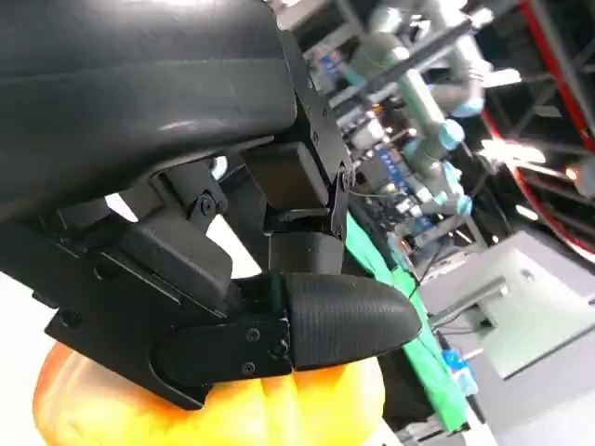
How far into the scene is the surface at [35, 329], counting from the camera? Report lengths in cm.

About 21.7cm

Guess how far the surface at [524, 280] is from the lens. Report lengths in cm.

About 143.0cm

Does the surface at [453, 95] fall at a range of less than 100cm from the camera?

No

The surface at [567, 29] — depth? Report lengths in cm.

About 301.8cm

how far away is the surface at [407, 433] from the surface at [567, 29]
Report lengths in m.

About 3.589m

